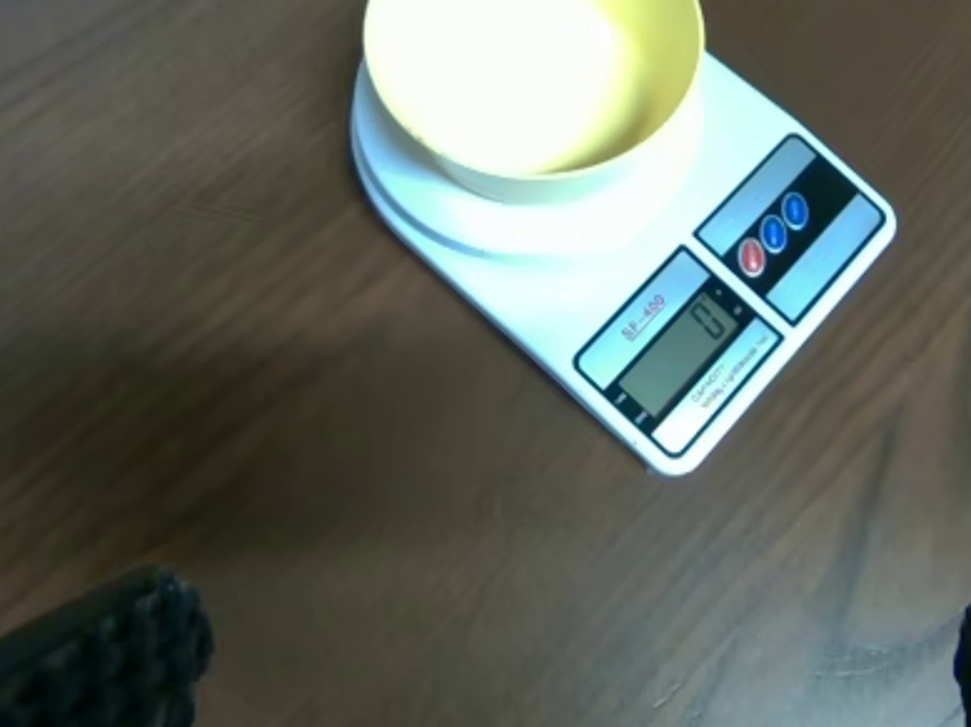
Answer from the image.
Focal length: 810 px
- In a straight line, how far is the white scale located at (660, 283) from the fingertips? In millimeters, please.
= 234
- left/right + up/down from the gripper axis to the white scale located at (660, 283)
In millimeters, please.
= 27 to the right, then 52 down
